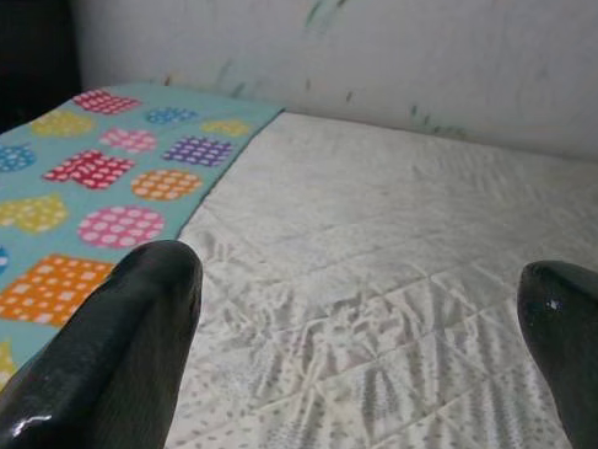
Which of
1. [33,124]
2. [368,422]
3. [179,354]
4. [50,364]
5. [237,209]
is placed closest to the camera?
[50,364]

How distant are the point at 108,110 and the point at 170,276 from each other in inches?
47.89

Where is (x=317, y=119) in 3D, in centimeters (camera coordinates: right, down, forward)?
(5.1, -27.4, 133.2)

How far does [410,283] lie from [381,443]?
0.944 feet

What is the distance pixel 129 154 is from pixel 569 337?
1.017 m

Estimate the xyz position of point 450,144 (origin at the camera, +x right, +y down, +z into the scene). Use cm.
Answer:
(39.3, -20.7, 128.4)

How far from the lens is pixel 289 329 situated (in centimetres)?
62.0

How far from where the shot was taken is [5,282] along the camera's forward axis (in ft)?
2.178

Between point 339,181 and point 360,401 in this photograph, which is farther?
point 339,181

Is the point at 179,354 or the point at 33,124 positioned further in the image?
the point at 33,124

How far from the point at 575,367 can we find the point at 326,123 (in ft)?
4.179

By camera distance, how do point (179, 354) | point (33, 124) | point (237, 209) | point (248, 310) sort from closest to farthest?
point (179, 354) → point (248, 310) → point (237, 209) → point (33, 124)

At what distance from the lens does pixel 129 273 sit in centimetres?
8.4

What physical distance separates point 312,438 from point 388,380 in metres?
0.119

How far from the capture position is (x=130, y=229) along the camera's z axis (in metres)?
0.793

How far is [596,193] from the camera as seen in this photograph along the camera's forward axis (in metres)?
1.103

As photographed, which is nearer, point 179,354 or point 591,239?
point 179,354

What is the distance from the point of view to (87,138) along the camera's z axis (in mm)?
1055

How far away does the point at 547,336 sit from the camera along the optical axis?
3.48 inches

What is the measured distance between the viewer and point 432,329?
0.639 metres

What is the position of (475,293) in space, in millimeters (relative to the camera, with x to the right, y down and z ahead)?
(261, 101, 718)

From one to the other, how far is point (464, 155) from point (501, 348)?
2.317 ft

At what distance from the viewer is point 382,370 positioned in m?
0.568
